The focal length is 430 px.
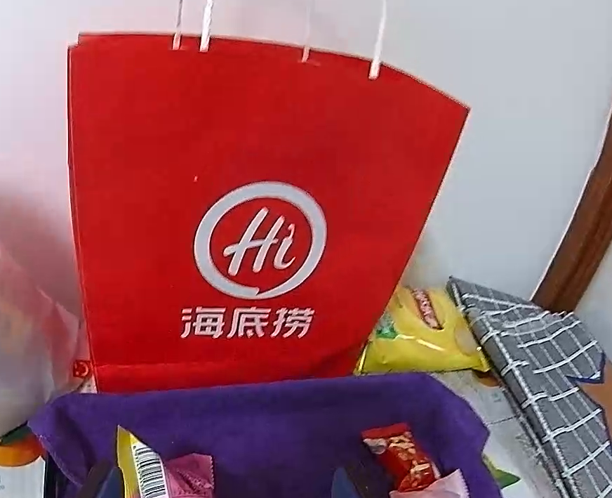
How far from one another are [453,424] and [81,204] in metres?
0.338

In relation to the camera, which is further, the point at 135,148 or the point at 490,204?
the point at 490,204

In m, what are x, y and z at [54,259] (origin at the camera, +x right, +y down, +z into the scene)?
(-0.219, 0.000, 0.336)

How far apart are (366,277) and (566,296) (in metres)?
0.519

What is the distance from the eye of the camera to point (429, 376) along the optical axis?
379mm

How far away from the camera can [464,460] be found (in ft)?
1.050

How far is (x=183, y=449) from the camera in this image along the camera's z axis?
28.2 cm

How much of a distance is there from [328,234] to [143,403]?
176mm

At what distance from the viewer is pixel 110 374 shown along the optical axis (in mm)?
282

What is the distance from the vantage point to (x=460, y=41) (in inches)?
15.26

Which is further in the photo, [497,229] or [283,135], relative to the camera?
[497,229]

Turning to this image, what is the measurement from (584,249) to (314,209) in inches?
21.91

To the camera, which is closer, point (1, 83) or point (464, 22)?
point (1, 83)

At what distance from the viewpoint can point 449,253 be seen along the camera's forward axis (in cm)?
53.7

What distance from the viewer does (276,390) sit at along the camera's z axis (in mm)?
321

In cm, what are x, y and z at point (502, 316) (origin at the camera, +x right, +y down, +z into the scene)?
(26.7, 7.5, 53.5)

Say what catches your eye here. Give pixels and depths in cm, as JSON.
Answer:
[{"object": "red paper bag", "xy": [236, 188], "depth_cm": 24.0}, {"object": "purple cloth", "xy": [293, 434], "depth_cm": 32.0}]

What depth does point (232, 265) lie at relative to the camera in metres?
0.268
